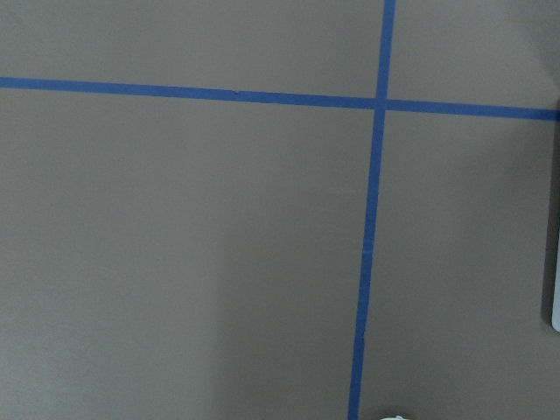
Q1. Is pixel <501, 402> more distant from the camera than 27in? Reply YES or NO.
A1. NO

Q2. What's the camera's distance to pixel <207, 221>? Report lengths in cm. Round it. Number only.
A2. 39

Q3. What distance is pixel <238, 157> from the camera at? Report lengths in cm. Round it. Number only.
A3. 38

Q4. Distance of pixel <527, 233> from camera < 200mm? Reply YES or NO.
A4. NO

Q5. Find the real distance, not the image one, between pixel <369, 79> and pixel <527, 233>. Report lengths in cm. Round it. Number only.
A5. 20

